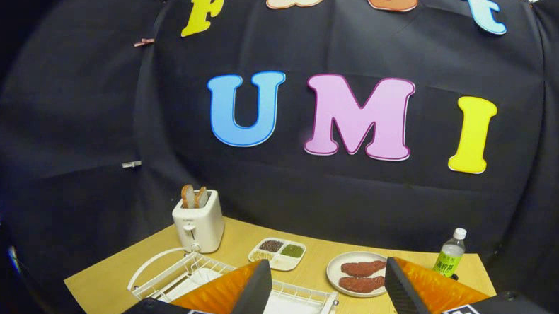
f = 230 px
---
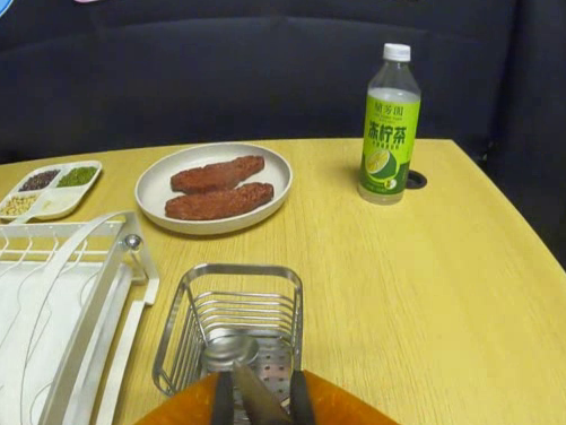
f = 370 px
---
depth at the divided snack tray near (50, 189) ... 45.3cm
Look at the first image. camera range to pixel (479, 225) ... 58.2cm
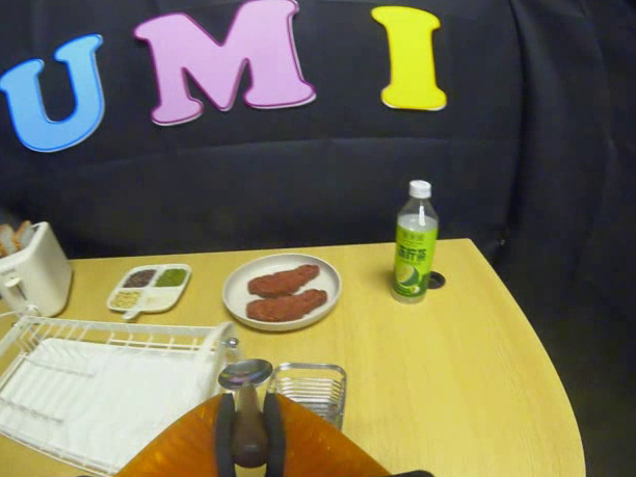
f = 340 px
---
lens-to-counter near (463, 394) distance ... 34.4cm
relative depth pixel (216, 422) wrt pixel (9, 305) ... -33.5cm
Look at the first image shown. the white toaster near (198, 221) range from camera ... 60.6cm
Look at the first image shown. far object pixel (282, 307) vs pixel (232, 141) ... Pixel (232, 141)
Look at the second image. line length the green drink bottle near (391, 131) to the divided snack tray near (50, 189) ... 45.5cm
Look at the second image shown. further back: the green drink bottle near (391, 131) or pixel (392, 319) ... The green drink bottle near (391, 131)
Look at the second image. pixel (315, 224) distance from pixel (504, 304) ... 21.3cm
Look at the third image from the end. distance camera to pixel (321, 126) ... 74.2cm
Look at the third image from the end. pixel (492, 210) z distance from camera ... 55.7cm
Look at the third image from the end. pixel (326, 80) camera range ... 71.1cm
